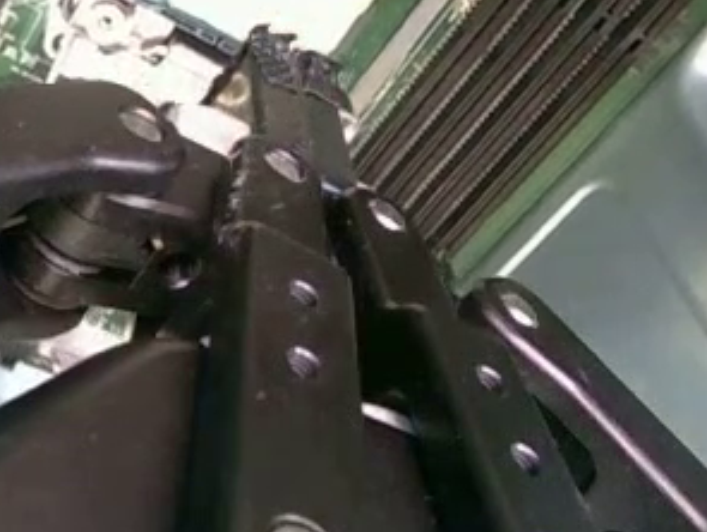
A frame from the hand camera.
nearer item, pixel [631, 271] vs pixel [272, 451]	pixel [272, 451]
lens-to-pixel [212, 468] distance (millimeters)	69
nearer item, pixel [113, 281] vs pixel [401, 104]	pixel [113, 281]
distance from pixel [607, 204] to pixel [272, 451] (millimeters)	168
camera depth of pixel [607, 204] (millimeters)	225
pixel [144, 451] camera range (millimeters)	74
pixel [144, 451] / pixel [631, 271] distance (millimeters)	156
